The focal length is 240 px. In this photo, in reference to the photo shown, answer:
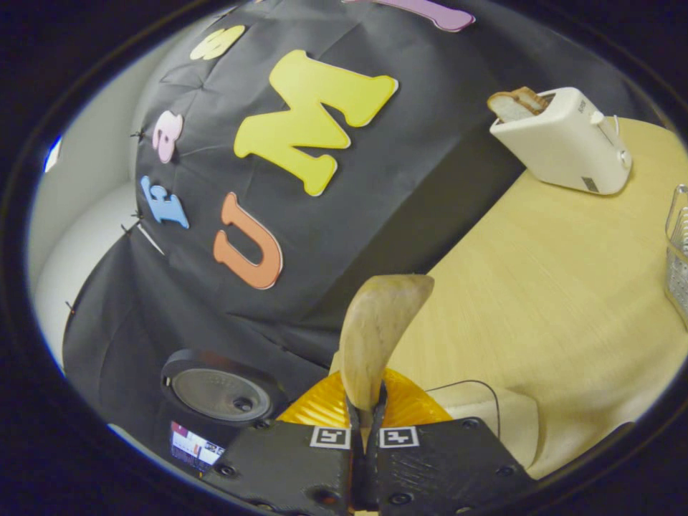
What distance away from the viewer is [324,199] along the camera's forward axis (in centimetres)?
55.7

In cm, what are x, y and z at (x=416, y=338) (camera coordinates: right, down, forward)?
(15.8, 19.8, 47.0)

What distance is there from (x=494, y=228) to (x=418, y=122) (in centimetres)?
30.5

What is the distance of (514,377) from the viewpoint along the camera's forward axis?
20.4cm

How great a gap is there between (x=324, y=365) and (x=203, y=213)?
93.3cm

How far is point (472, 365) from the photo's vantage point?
28.7 cm

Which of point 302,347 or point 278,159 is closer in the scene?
point 278,159

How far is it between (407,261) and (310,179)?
34.1 cm

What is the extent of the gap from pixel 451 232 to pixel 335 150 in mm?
351

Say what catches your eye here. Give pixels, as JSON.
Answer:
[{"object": "toaster", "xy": [564, 138]}]

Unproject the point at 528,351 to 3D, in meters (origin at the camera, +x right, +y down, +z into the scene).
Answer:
(0.238, 0.132, 0.212)

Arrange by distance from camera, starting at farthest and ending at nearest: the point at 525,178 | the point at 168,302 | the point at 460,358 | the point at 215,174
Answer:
the point at 168,302 → the point at 215,174 → the point at 525,178 → the point at 460,358

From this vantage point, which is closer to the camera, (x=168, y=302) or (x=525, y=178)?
(x=525, y=178)

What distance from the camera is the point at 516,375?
0.204 metres

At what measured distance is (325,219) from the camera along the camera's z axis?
1.926ft

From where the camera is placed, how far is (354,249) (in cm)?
61.8

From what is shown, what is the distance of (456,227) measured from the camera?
523 mm

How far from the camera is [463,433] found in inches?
2.03
